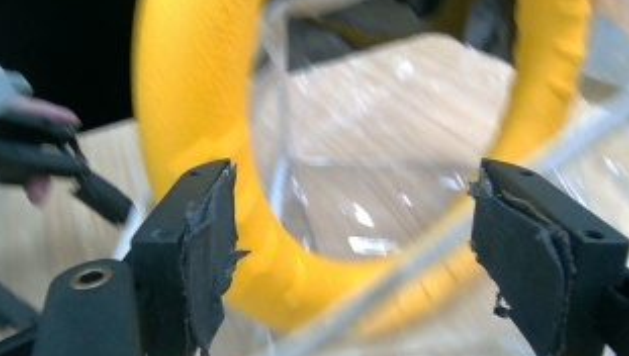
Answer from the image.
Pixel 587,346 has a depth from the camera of 73 millimetres.
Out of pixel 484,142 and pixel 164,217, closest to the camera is pixel 164,217.
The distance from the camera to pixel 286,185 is 388 millimetres.
